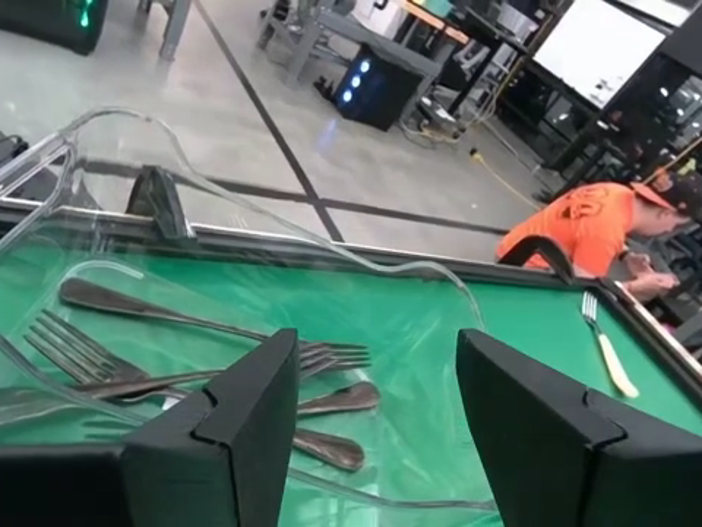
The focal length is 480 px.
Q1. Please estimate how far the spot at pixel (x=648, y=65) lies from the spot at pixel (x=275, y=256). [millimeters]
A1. 5159 mm

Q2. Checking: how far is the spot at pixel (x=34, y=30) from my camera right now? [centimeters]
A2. 208.0 cm

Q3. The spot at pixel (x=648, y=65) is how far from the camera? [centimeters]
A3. 436.8 cm

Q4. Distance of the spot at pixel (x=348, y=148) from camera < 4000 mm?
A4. yes

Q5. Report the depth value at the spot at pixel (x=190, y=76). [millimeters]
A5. 2612 mm

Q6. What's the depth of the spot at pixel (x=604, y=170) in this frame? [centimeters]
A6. 443.4 cm

